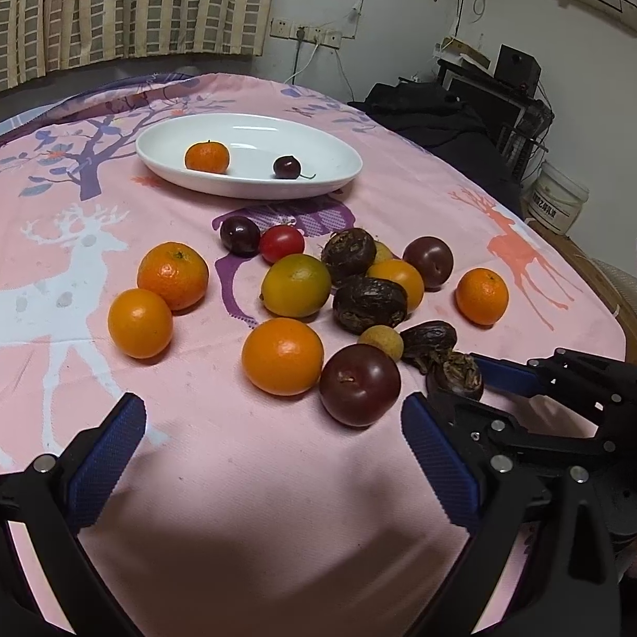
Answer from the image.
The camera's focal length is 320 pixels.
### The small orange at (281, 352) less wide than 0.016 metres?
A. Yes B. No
B.

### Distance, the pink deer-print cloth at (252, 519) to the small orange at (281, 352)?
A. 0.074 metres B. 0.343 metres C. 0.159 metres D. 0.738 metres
A.

